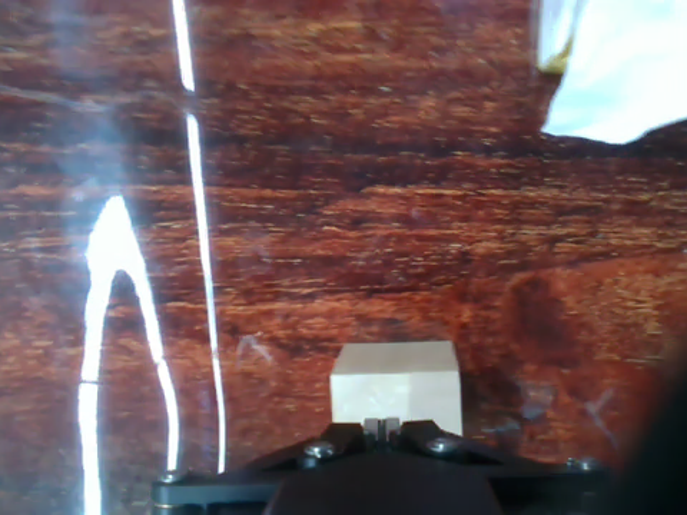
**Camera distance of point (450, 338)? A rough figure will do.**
0.34 m

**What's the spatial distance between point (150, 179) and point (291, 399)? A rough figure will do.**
0.14 m

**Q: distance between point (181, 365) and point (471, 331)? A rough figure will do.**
0.16 m

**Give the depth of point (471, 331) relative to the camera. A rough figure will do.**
0.34 m

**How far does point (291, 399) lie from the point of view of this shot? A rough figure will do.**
0.35 m

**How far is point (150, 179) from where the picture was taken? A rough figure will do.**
0.35 m

